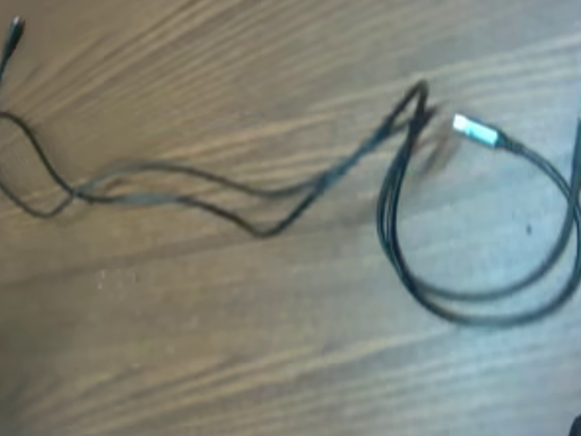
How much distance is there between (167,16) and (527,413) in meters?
0.39

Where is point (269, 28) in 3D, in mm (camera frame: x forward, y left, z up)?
(471, 16, 141)

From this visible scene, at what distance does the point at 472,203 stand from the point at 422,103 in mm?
72

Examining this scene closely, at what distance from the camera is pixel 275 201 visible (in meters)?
0.46

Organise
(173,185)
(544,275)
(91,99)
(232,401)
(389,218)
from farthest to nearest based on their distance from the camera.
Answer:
1. (91,99)
2. (173,185)
3. (232,401)
4. (389,218)
5. (544,275)

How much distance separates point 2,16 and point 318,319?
0.43 meters

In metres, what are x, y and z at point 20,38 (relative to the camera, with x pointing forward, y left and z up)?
(0.590, 0.258, 0.171)

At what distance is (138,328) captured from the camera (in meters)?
0.51

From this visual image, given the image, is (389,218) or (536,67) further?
(389,218)

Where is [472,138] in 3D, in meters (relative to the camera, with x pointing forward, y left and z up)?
(0.401, -0.112, 0.049)

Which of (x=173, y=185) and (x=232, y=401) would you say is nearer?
(x=232, y=401)

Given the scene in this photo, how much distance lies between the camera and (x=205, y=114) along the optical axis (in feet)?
1.61

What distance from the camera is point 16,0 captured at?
1.958ft

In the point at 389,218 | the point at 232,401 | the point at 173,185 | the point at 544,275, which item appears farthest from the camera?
the point at 173,185

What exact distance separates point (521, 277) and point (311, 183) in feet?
0.49

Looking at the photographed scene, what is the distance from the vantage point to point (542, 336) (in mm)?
377

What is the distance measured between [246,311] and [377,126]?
0.16 metres

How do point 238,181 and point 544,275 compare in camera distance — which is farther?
point 238,181

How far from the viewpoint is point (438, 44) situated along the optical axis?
0.41 metres

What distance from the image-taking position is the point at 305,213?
1.471 ft

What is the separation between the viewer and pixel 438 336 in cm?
40.3

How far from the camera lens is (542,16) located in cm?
38.9
